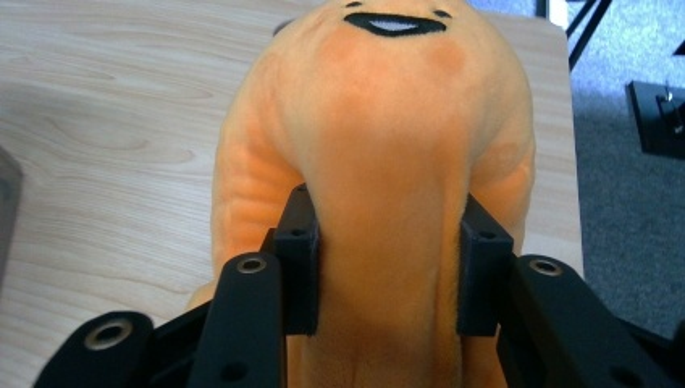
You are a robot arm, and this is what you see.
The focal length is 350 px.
[INFO] estimated 3D distance, point (123, 25) to the orange plush toy @ (388, 162): 15.8 inches
[INFO] measured distance point (178, 256) to point (538, 151): 10.3 inches
[INFO] nearer to lens (the orange plush toy @ (388, 162) / point (178, 256)): the orange plush toy @ (388, 162)
[INFO] point (407, 97) distance from viewpoint: 3.1 inches
[INFO] point (123, 25) range from camera: 14.1 inches
[INFO] range delta point (46, 31) minus point (538, 151): 3.8 inches
